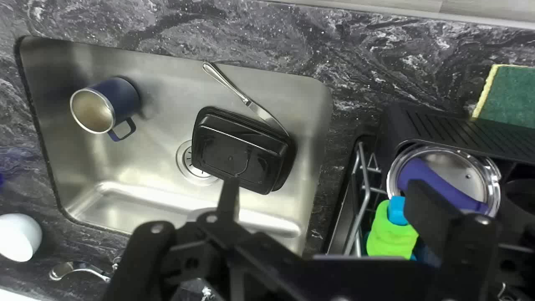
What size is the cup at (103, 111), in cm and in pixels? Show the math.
True size: about 11.9 cm
Edge pixels: (96, 133), (115, 77)
Size in the image = sqrt((115 - 96)^2 + (133 - 77)^2) = 59 px
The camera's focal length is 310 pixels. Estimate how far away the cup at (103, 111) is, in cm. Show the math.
Depth = focal length * true size / size in the image = 310 * 11.9 / 59 = 62.5 cm
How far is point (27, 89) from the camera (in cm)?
55.5
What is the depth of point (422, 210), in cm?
14.5
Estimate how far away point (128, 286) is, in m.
0.081
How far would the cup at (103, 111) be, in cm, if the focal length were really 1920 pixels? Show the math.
Depth = focal length * true size / size in the image = 1920 * 11.9 / 59 = 387.3 cm
